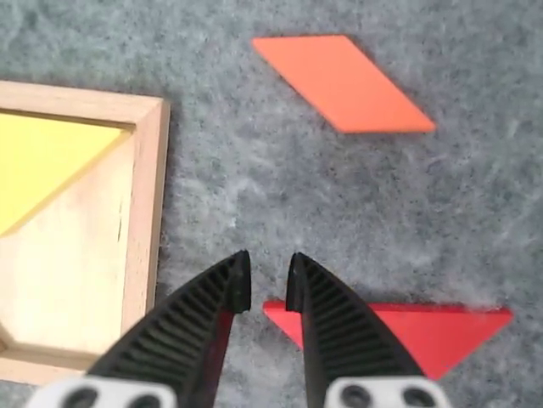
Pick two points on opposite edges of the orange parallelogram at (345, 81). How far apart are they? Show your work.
True span ~ 2.6 cm
Endpoints: (318, 110), (368, 58)
Span in pixels = sqrt((368 - 318)**2 + (110 - 58)**2) = 72 px
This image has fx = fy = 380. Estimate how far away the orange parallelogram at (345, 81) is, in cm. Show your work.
Depth = focal length * true span / span in pixels = 380 * 2.6 / 72 = 13.7 cm
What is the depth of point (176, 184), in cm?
15.8
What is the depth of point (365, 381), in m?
0.076
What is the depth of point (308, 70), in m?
0.143
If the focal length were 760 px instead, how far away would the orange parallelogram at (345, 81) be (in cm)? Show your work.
Depth = focal length * true span / span in pixels = 760 * 2.6 / 72 = 27.4 cm
